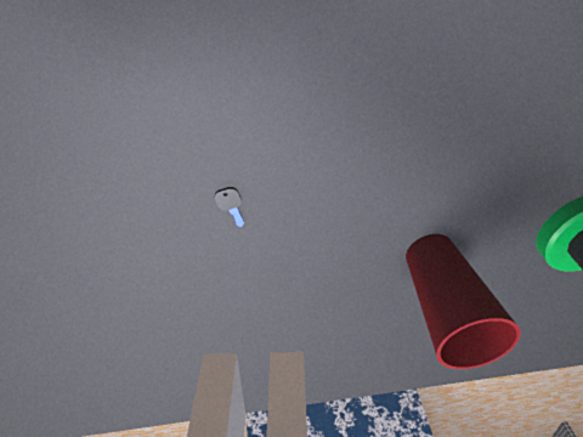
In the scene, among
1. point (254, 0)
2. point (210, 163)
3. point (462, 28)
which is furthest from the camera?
point (210, 163)

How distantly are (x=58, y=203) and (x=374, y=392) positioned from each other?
47.4 cm

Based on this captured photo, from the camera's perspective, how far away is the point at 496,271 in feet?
1.564

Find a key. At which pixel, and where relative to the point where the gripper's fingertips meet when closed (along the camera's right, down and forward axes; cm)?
(230, 203), offset (-4.5, -5.1, 27.4)

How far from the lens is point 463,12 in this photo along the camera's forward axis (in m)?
0.299

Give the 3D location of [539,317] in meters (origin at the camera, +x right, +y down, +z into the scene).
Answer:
(0.307, 0.122, 0.542)

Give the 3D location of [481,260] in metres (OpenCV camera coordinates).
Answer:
(0.201, 0.044, 0.462)

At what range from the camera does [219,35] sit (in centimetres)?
29.0

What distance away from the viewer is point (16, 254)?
1.263 ft

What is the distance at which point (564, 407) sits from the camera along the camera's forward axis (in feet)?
7.004

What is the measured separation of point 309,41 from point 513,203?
0.254 metres

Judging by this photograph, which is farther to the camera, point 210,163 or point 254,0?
point 210,163

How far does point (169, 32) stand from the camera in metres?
0.285

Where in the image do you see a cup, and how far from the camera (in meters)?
(458,306), 0.353 meters

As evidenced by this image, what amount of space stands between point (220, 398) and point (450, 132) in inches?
12.89

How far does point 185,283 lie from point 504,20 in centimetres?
34.9

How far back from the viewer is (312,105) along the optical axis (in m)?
0.329

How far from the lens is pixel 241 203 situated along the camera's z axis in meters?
0.374

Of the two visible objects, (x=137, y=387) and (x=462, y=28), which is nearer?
(x=462, y=28)
